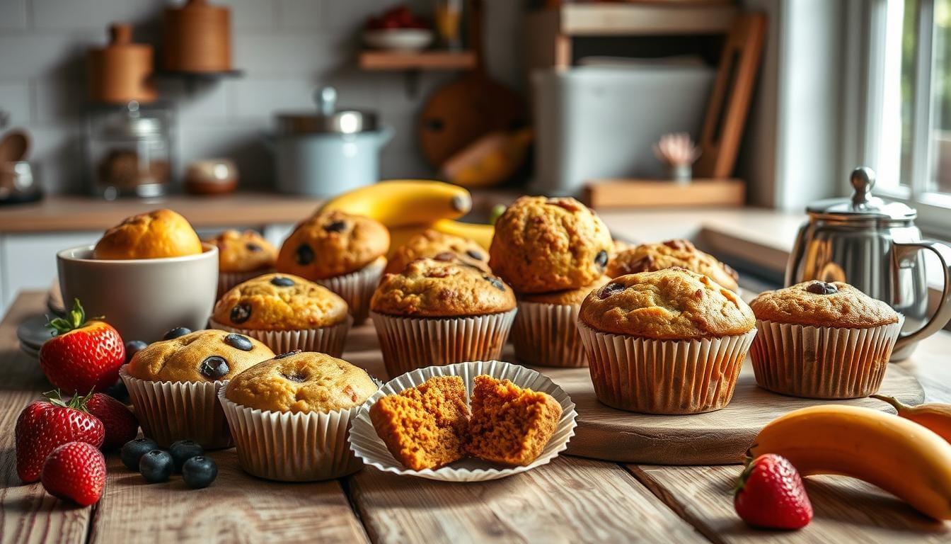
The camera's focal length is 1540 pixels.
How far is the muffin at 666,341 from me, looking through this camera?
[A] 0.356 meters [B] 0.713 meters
[B] 0.713 meters
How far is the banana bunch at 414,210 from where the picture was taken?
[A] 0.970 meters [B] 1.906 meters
[A] 0.970 meters
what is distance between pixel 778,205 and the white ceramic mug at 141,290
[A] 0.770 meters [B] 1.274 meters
[A] 0.770 meters
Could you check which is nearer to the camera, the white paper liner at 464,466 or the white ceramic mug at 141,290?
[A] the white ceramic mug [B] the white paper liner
[B] the white paper liner
